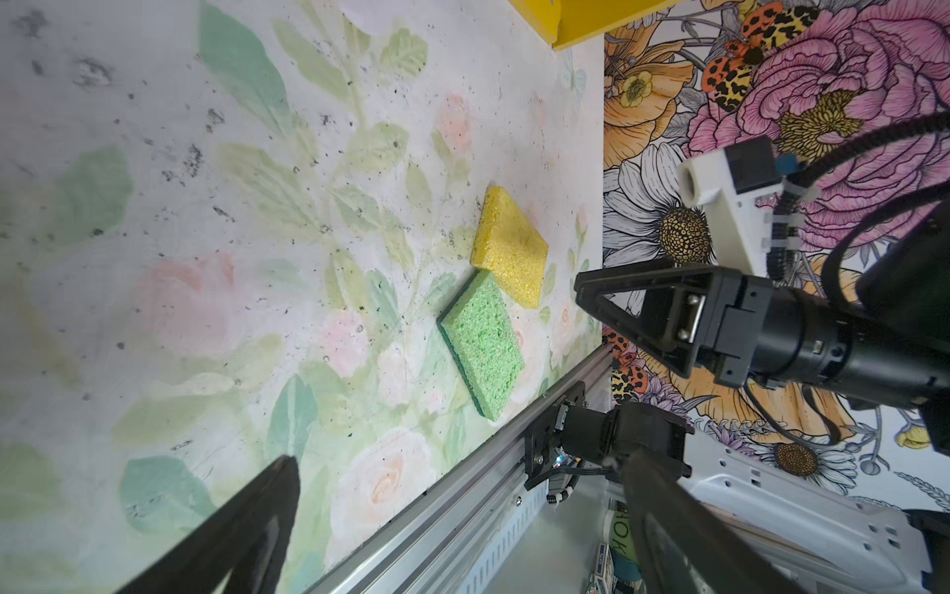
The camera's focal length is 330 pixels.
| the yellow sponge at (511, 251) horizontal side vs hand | Right |
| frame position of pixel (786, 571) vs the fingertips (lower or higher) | Lower |
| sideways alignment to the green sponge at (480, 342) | 2cm right |
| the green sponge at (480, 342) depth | 29cm |
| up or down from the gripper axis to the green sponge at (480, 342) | Down |
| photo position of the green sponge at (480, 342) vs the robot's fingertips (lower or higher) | Higher |
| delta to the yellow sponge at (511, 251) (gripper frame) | 5cm right, 3cm down, 25cm forward |
